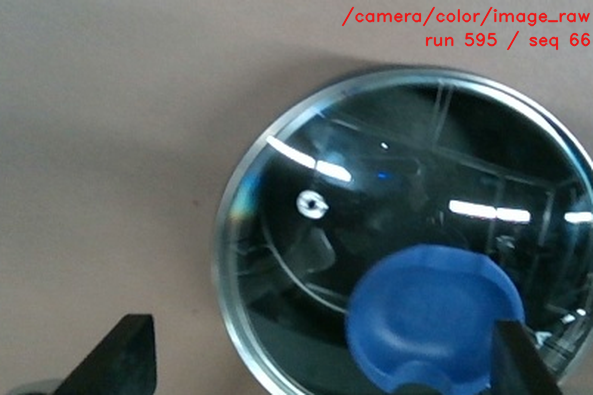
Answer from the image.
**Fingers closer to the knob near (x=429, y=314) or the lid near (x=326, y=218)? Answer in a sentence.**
The knob is nearest.

